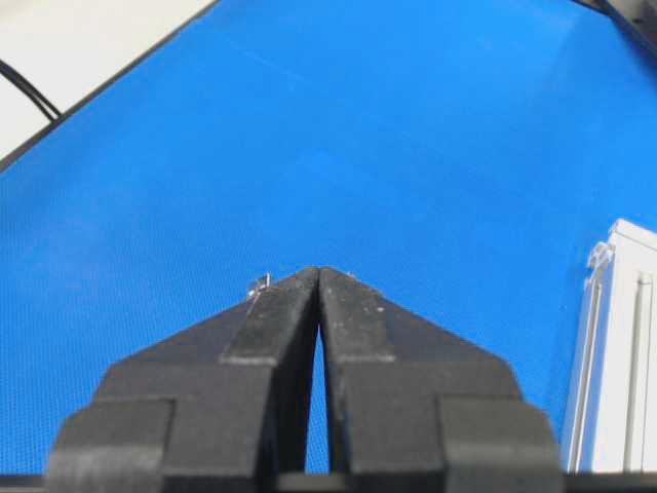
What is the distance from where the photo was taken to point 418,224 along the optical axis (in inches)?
14.68

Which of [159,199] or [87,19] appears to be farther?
[87,19]

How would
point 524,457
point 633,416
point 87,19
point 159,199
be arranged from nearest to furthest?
point 524,457 → point 633,416 → point 159,199 → point 87,19

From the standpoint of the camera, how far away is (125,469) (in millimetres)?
79

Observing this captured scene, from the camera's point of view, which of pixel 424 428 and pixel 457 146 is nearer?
pixel 424 428

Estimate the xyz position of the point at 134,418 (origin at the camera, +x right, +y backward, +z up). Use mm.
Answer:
(-23, -81, -20)

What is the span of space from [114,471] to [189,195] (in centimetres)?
29.2

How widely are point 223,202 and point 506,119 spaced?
0.21m

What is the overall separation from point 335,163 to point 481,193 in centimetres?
9.0

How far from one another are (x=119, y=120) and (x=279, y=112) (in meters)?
0.10

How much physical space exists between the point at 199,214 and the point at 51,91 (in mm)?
151

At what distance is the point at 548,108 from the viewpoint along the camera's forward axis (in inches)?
18.72

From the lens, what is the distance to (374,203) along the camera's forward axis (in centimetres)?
37.8

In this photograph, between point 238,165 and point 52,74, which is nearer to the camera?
point 238,165

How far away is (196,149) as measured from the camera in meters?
0.39

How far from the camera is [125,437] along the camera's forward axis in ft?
0.26

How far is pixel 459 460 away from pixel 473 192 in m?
0.34

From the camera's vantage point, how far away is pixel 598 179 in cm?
42.9

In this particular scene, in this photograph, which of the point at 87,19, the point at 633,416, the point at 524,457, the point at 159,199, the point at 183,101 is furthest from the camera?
the point at 87,19

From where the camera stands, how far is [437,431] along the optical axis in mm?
79

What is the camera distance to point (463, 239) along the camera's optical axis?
371 mm

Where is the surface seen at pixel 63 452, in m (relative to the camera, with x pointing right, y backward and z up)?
(-0.031, -0.079, -0.023)

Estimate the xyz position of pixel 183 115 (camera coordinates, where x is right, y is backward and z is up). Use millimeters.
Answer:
(-85, -403, 85)
